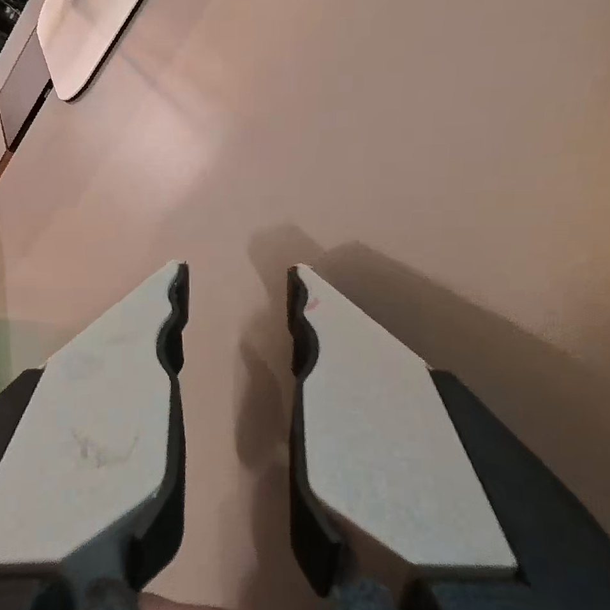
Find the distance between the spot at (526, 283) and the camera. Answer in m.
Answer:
0.124
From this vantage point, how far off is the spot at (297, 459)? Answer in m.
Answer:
0.077
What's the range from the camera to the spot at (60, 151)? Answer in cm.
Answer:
31.1
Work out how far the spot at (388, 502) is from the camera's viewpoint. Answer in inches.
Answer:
2.8
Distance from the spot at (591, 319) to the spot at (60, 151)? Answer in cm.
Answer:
30.8
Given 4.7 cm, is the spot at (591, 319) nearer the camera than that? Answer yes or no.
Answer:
no
